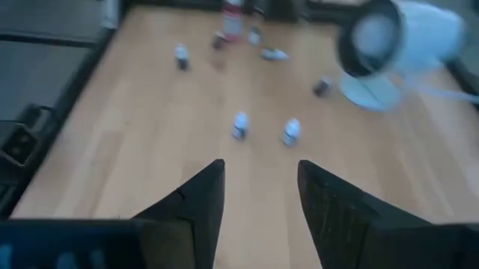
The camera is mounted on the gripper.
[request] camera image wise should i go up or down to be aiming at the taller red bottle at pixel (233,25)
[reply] up
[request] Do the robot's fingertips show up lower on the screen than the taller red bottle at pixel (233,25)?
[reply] yes
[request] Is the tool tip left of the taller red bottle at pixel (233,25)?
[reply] no
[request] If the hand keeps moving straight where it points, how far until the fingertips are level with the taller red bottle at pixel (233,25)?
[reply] 438 millimetres
